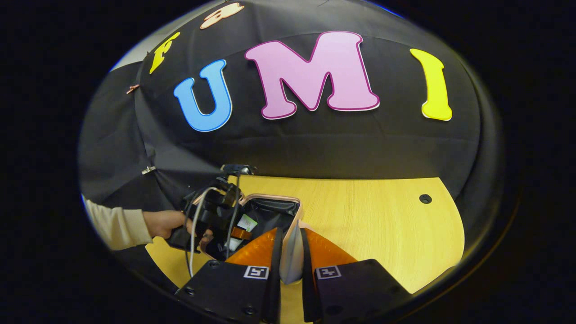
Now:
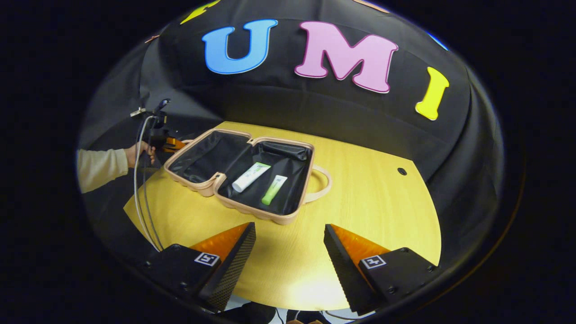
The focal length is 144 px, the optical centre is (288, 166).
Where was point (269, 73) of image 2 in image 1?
[242, 124]
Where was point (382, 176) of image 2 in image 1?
[396, 214]
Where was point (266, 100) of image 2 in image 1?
[252, 152]
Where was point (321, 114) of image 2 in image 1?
[311, 155]
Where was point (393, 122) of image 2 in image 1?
[400, 141]
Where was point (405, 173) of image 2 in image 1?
[429, 200]
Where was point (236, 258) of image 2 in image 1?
on the gripper
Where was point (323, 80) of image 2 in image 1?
[296, 117]
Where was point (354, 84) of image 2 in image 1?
[333, 110]
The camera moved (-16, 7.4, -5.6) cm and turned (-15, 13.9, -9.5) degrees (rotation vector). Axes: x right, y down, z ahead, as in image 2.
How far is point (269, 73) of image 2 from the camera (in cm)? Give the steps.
Same point in image 1: (242, 124)
Lens distortion: too large to triangulate
Estimated depth ≈ 42.9 cm
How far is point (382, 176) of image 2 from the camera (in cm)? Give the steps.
Same point in image 1: (396, 214)
Lens distortion: too large to triangulate
Estimated depth ≈ 50.0 cm
